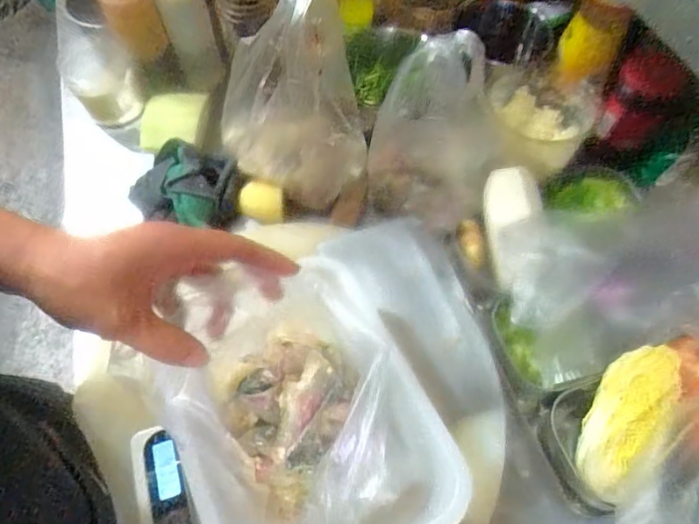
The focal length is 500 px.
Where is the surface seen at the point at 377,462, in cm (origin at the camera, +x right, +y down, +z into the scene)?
(2.0, 14.4, 36.3)

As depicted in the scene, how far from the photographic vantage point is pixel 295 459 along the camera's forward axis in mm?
388

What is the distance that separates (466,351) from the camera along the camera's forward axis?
1.640 feet

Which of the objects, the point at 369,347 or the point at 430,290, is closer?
the point at 369,347

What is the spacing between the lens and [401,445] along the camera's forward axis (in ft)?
1.343

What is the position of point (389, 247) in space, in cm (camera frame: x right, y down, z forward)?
(4.4, -1.6, 55.2)

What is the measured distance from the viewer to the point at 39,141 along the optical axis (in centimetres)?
194.8

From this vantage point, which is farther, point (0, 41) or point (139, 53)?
point (0, 41)

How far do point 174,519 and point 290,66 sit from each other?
44.8 centimetres

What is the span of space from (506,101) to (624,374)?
38.2 cm

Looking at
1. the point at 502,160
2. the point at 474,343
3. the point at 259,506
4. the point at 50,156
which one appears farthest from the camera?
the point at 50,156

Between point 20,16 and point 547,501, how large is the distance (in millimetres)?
2756

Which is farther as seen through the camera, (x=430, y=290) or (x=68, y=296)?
(x=430, y=290)

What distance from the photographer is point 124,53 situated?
0.682 m

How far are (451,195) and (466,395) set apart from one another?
231 millimetres

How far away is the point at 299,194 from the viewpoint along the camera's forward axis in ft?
1.942

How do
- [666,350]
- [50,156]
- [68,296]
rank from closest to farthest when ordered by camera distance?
[68,296]
[666,350]
[50,156]

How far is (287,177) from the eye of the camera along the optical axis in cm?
59.8

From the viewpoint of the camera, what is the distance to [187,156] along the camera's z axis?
0.618m

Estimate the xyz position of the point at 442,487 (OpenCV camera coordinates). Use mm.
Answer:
(68, 164, 366)

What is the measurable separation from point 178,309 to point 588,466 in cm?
36.5

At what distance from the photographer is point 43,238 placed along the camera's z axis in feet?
0.985

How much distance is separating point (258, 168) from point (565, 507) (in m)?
0.486
